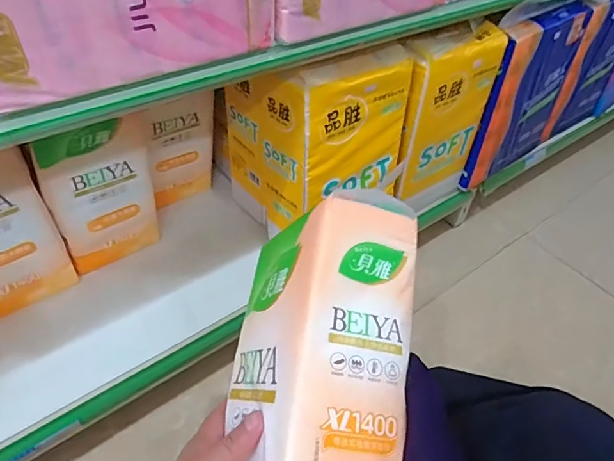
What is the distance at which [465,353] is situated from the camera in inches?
34.44

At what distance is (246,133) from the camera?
814mm

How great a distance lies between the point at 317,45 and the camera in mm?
575

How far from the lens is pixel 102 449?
753 mm

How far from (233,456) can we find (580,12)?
115.0cm

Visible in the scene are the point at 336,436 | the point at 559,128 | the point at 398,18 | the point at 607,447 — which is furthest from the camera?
the point at 559,128

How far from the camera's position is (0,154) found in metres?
0.601

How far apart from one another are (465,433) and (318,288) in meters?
0.246

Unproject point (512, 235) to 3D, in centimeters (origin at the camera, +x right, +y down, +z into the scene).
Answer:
(56.0, 1.5, 124.0)

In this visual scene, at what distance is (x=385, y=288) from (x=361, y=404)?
8.5 centimetres

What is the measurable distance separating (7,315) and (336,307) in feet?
2.143

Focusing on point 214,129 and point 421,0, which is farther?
point 214,129

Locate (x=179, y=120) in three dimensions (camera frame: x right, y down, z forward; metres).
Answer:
(-0.232, -0.199, 0.826)

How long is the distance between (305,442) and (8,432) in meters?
0.590

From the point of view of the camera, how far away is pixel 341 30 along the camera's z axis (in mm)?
577

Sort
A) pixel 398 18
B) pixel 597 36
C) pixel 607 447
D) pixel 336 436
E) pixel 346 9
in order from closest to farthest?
pixel 336 436 → pixel 607 447 → pixel 346 9 → pixel 398 18 → pixel 597 36

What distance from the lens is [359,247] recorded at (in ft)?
1.125

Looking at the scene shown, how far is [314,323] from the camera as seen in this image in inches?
12.28

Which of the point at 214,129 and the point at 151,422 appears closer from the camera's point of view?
the point at 151,422

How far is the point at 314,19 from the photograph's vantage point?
54.6cm

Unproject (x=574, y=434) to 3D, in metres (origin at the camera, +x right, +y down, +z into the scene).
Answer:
(0.247, 0.189, 0.421)

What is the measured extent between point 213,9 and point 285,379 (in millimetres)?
368

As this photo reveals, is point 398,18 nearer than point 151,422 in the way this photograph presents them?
Yes
